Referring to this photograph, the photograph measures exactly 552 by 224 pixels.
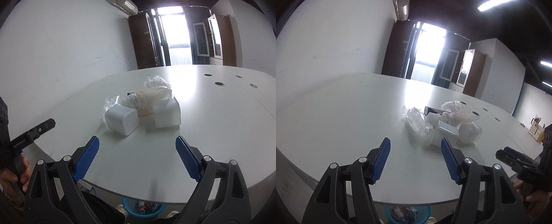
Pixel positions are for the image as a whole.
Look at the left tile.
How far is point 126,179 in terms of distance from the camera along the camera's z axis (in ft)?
0.487

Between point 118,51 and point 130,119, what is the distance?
167.8cm

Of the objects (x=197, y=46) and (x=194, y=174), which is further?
(x=197, y=46)

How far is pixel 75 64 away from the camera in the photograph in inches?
31.95

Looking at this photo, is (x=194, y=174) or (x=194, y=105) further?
(x=194, y=105)

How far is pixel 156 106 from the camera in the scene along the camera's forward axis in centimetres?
22.5

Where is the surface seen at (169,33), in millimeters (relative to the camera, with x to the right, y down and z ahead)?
(1021, -2349, 2566)

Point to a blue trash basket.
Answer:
(143, 209)

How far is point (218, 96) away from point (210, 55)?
2.768m

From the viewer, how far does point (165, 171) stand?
147 mm

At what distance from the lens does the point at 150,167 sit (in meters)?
0.162

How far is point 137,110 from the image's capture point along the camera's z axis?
10.83 inches

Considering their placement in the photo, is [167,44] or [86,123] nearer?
[86,123]

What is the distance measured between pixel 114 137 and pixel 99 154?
58 mm

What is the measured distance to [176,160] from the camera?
161 millimetres

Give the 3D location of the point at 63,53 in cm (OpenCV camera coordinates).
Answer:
(-63.9, -48.4, 66.6)

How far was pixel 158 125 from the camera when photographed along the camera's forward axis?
235 mm

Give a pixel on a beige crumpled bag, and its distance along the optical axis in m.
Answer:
(152,98), 0.248 m

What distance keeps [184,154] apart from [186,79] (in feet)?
1.800
